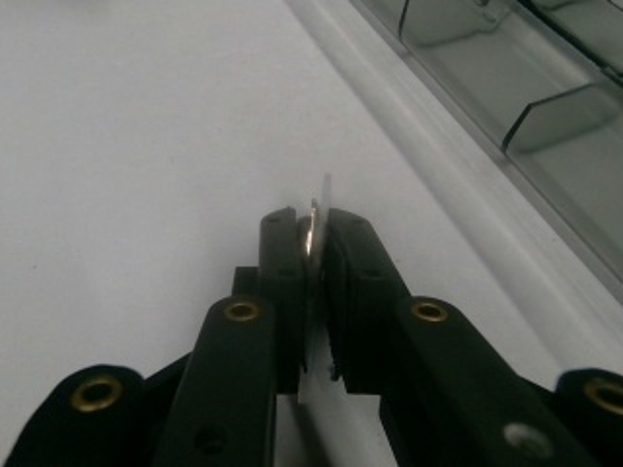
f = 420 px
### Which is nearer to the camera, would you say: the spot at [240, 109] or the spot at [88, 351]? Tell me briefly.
That would be the spot at [88, 351].

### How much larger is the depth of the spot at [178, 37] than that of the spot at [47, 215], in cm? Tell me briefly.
Roughly 4.5 cm farther from the camera.

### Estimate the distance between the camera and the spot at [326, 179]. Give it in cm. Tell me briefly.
12.6 cm.

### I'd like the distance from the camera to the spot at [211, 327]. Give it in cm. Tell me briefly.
6.4 cm or so.

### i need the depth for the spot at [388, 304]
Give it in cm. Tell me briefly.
Looks like 7.4 cm.

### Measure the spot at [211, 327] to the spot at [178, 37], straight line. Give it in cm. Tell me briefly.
I'd say 13.7 cm.

